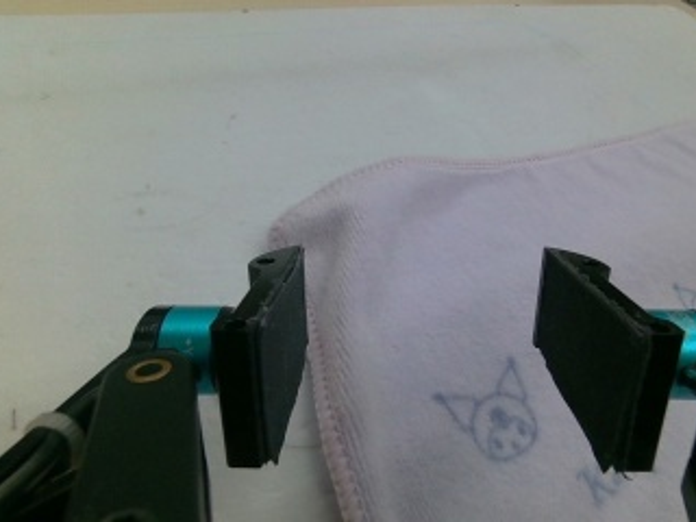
[request] Estimate the depth separation of pixel (x=553, y=92) relative to pixel (x=366, y=336). Use mm. Return JSON.
[reply] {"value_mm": 120}
[request] pixel (x=438, y=266) further from lens than pixel (x=629, y=399)
Return JSON.
[reply] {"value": true}
[request] I want to know how far pixel (x=475, y=222) is from the camera. Use mm. Return JSON.
[reply] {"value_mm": 185}
[request] How far away does pixel (x=355, y=449) sit from the point where this was shot in mm? Return JSON.
[reply] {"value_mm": 123}
[request] Can you measure pixel (x=475, y=222) to pixel (x=629, y=399) in mm? Return JSON.
[reply] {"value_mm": 121}
[request] How far off is pixel (x=618, y=270) from whoever took this picture in mm? Return JSON.
[reply] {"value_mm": 181}
